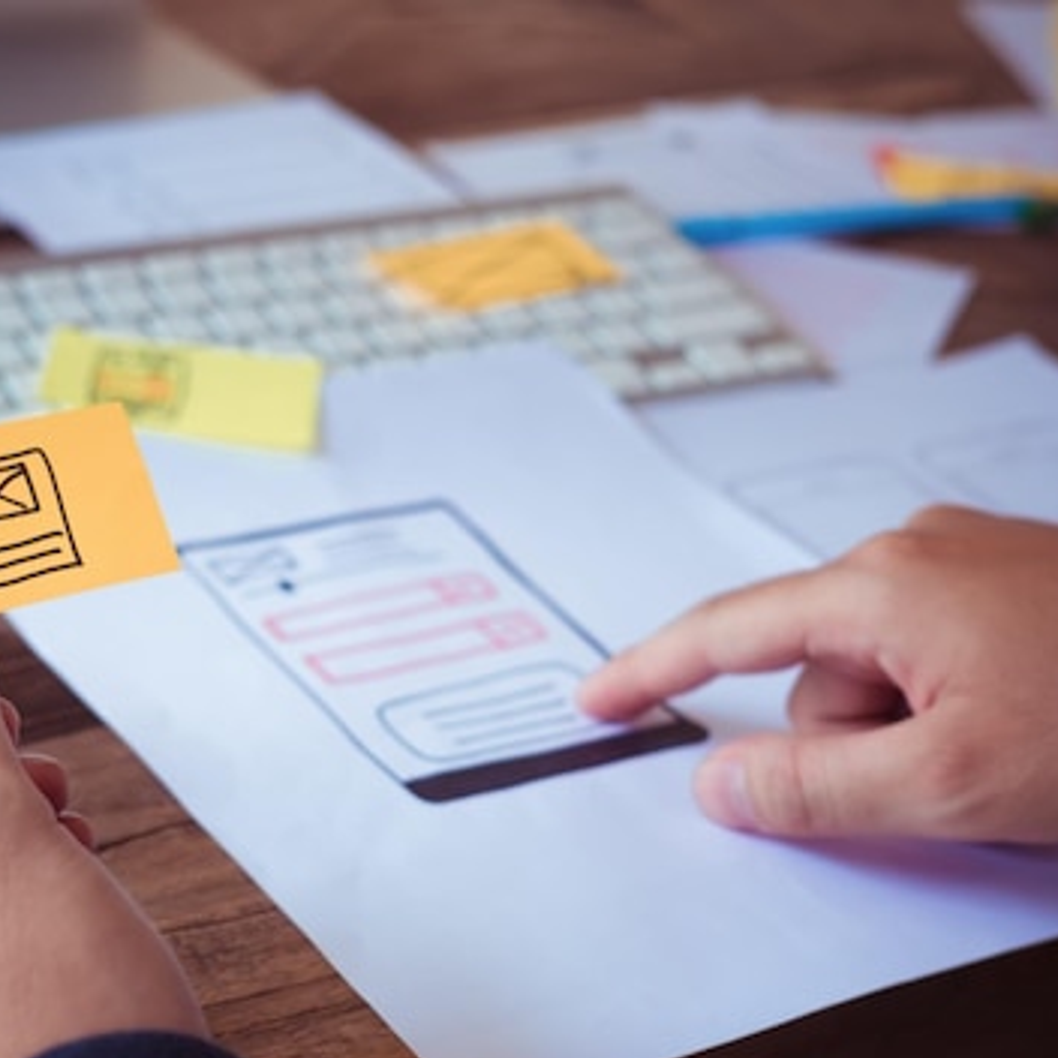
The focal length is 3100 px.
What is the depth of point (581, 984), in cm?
67.2
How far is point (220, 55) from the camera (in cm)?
111.4
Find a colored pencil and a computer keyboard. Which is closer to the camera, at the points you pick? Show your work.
Colored pencil: at (852, 220), depth ≈ 102.2 cm
Computer keyboard: at (296, 308), depth ≈ 89.2 cm
Comparison: 89.2 < 102.2
Closer: computer keyboard
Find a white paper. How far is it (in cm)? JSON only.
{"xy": [563, 855], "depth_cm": 70.5}
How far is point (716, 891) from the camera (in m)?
0.705
